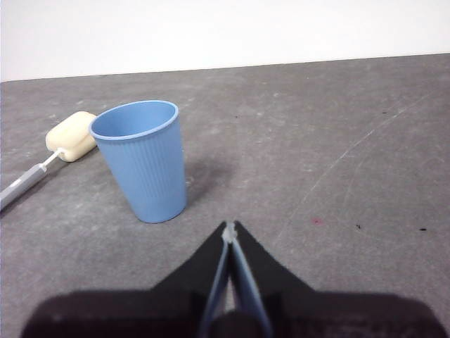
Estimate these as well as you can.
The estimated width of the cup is 3in.
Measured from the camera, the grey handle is 16in away.
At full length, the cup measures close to 5in.
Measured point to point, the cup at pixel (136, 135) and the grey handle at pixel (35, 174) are 9in apart.
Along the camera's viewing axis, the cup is 10in out.
